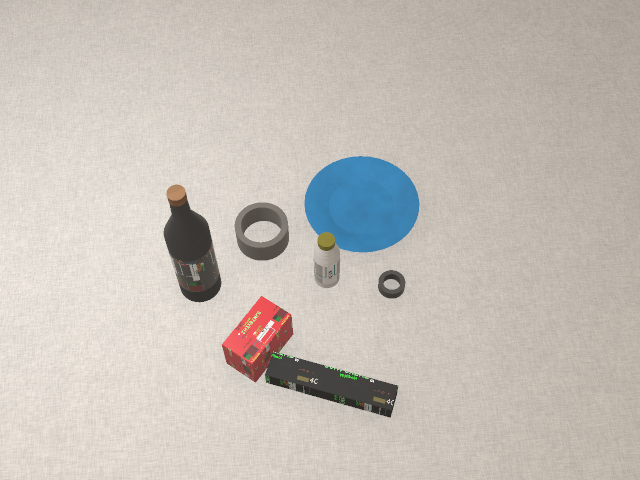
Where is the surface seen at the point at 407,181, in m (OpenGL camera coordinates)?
(0.170, 0.113, -1.750)

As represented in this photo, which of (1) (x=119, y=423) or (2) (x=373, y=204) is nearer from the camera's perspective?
(1) (x=119, y=423)

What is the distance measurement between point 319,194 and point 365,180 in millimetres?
97

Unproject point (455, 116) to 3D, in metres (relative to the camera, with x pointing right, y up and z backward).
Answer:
(0.278, 0.253, -1.850)

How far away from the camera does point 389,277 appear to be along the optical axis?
165.2 centimetres

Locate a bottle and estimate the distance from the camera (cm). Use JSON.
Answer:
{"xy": [191, 249], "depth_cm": 148.0}

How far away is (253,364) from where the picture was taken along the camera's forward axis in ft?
4.906

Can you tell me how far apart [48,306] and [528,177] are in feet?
3.095

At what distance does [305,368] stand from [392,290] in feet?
0.726

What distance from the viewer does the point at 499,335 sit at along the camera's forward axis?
1.597 metres

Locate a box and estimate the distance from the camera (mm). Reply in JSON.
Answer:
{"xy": [258, 338], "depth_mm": 1513}

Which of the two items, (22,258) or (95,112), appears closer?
(22,258)

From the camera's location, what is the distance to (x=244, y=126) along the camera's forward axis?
1.845m

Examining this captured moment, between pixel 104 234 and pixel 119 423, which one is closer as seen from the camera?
pixel 119 423

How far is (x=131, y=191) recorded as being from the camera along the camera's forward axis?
5.796 feet

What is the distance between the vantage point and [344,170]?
1771 mm

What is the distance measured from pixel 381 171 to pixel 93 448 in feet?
2.432

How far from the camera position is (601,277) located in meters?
1.654

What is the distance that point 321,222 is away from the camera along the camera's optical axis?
5.608ft
